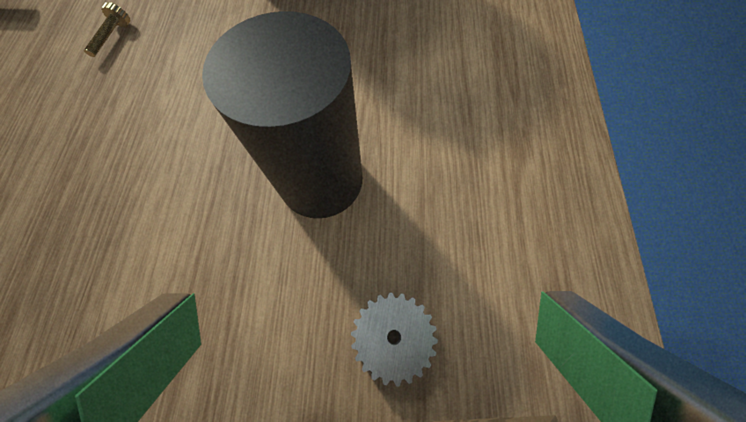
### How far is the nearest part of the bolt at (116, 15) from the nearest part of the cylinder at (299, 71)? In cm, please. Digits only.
14.3

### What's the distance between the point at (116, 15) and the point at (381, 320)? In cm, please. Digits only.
25.1

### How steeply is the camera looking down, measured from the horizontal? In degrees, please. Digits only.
69

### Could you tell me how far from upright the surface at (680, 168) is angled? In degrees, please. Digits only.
90

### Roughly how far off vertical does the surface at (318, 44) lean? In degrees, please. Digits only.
90

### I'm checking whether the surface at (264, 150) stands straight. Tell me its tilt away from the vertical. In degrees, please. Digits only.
0

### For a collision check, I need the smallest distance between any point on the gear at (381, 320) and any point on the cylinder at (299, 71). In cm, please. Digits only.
4.7

